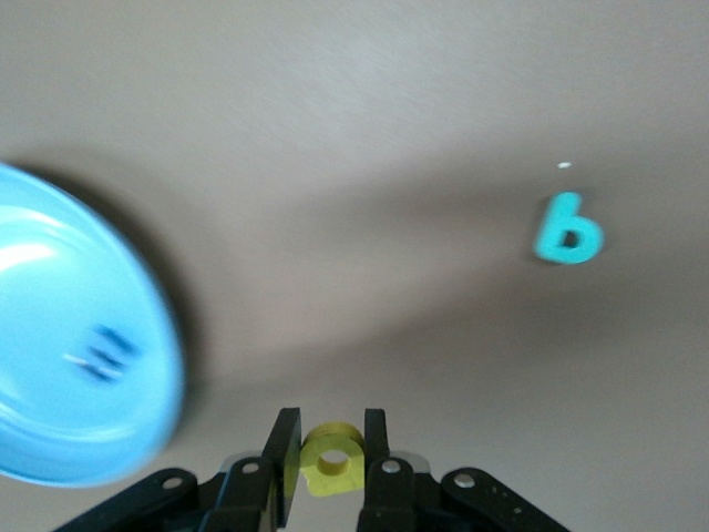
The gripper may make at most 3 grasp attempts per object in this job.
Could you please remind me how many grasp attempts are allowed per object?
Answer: 3 attempts at most
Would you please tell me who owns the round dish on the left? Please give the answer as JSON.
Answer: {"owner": null, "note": "I'm sorry, the photo can't show who owns it"}
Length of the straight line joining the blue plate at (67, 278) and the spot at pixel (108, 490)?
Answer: about 156 mm
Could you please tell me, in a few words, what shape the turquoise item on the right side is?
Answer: Like the digit 6 or letter b
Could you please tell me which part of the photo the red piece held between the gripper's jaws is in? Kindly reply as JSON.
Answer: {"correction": "The piece between the jaws is yellow, not red", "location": "bottom centre"}
